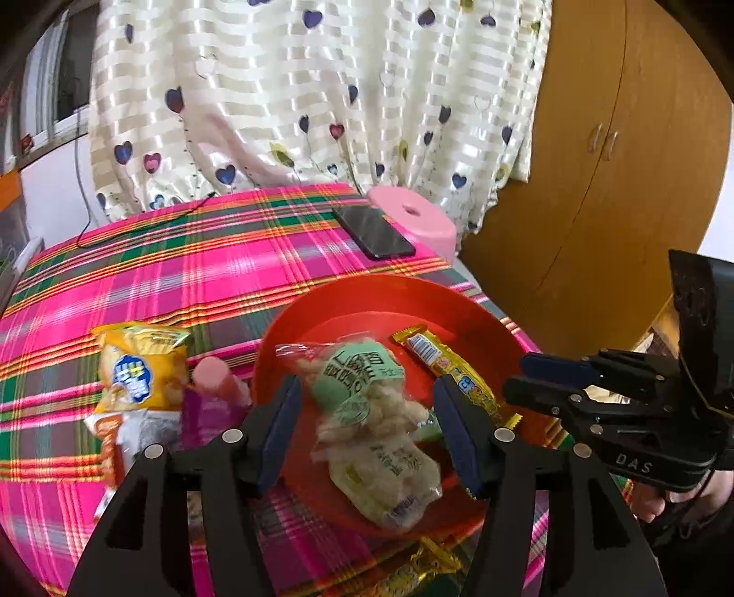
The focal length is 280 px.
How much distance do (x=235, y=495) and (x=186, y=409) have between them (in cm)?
11.8

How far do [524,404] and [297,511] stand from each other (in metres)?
0.161

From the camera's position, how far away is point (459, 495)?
6.44 inches

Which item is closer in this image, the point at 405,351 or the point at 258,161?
the point at 405,351

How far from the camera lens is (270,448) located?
2.92 inches

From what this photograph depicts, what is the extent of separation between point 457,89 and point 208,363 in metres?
0.871

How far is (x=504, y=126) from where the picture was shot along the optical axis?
65.8cm

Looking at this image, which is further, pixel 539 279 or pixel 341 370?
pixel 539 279

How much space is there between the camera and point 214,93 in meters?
0.351

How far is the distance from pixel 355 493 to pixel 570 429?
0.127 m

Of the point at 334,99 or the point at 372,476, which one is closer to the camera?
the point at 372,476

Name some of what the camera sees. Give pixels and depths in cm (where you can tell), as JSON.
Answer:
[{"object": "black phone", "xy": [374, 229], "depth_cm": 42.6}, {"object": "yellow snack bar", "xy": [454, 371]}, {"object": "red bowl", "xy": [367, 298], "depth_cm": 27.2}, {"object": "green label", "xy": [348, 376], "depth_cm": 16.8}, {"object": "yellow chip bag", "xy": [137, 368], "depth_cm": 14.8}, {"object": "white-orange packet", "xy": [133, 431]}]

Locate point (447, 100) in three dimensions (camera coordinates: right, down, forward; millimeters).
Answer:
(239, -601, 628)

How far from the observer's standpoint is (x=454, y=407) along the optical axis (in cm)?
9.1

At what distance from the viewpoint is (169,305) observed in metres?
0.257

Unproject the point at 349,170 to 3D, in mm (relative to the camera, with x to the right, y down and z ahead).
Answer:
(-43, -376, 704)

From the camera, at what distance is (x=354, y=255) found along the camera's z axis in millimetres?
379

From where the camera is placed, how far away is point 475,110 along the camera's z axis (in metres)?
0.624
